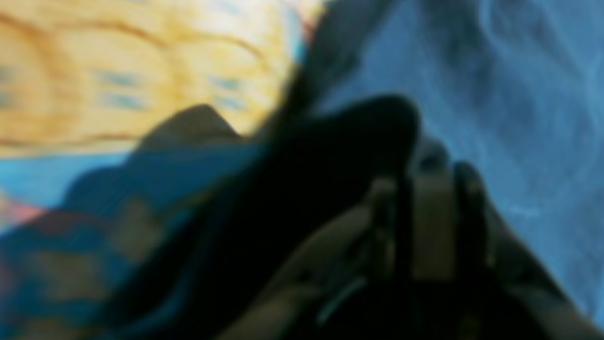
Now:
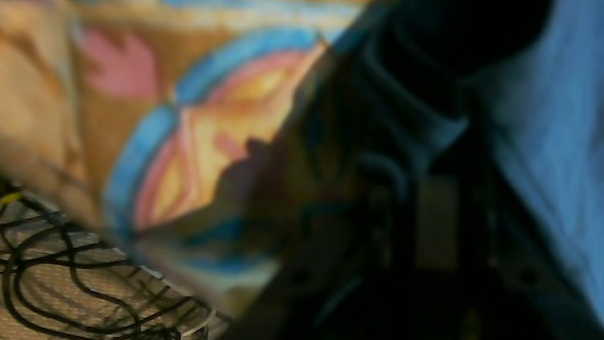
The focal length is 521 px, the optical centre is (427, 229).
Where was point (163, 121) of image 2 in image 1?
out of view
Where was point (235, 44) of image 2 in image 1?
out of view
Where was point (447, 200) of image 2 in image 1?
on the gripper
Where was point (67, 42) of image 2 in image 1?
out of view
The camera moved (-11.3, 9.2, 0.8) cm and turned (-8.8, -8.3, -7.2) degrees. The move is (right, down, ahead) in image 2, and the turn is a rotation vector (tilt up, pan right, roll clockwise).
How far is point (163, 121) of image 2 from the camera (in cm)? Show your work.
Same point in image 1: out of view, so can't triangulate
Depth ≈ 9.3 cm
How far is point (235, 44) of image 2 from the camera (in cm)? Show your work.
Same point in image 1: out of view, so can't triangulate
Depth ≈ 9.7 cm
